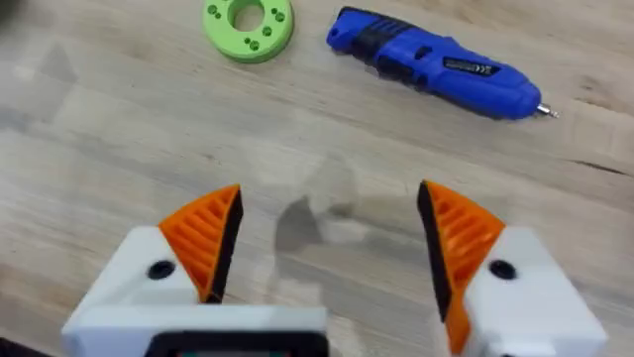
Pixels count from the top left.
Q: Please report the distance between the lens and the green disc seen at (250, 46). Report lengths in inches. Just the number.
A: 14.2
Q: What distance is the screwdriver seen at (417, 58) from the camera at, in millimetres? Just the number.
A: 330
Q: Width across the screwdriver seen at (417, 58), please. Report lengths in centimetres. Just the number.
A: 4.8
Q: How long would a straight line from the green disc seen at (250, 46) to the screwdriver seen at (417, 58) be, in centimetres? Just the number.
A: 16.2
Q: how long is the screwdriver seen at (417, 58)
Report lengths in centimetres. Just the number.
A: 22.6
